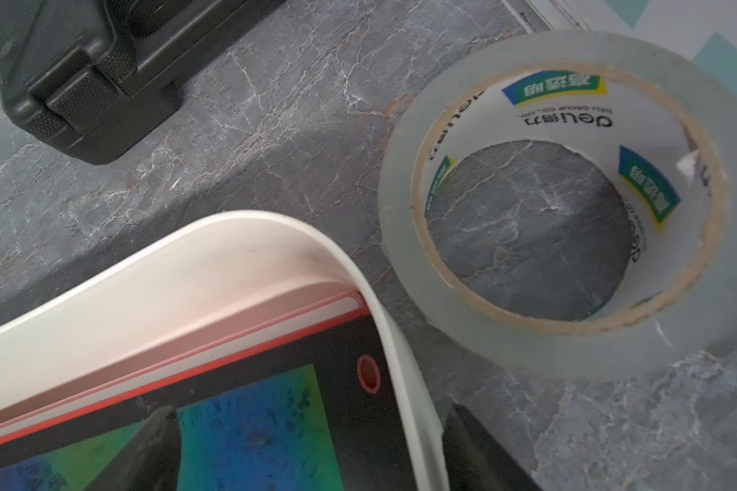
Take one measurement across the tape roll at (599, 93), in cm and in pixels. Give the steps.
Real span ≈ 10.0 cm
Edge pixels: (568, 377), (591, 32)
Apparent span = √((591 − 568)² + (377 − 32)²) = 346 px
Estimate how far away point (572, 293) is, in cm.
14.7
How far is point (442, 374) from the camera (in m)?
0.153
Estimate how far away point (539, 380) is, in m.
0.142
